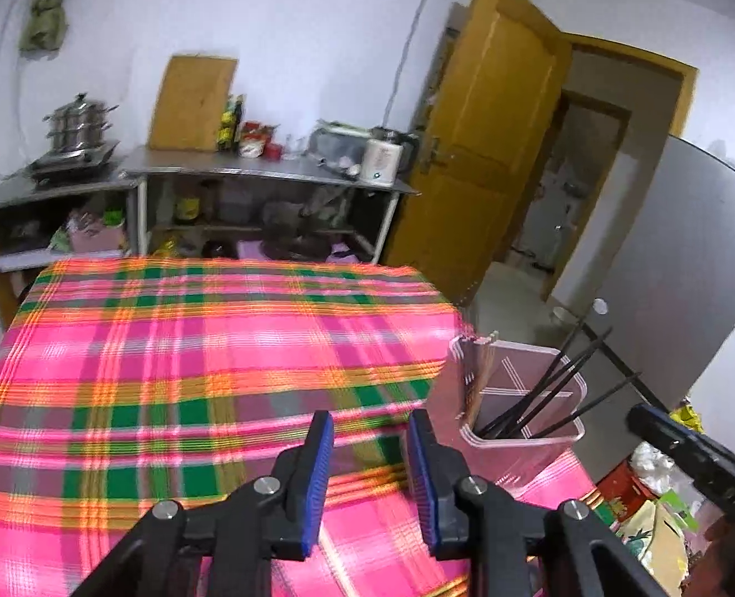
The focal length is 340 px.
how much behind the spot at pixel (201, 469) is the spot at pixel (407, 483)
(Unit: centimetres) It's 5 cm farther away.
how much behind the spot at pixel (569, 404) is the spot at pixel (561, 200)
(Unit: centimetres) It's 310 cm farther away.
how much behind the spot at pixel (142, 80) is the spot at pixel (297, 105)
(Unit: centimetres) It's 40 cm farther away.
So how far away from us is the spot at pixel (592, 148) in this picture in centimetres? That's 256 cm.
